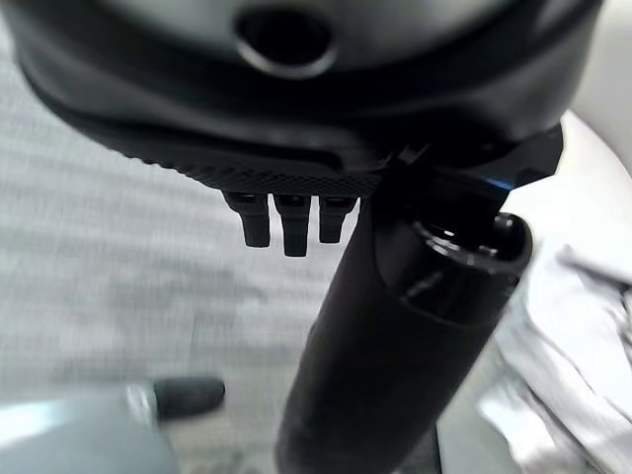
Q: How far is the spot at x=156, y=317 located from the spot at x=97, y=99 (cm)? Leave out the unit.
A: 56.2
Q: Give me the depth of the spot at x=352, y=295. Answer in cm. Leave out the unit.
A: 7.2
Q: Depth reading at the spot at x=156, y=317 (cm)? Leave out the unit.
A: 52.8
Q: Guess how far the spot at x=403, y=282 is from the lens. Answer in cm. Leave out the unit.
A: 6.3
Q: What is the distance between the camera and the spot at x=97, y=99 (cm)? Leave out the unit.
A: 5.5
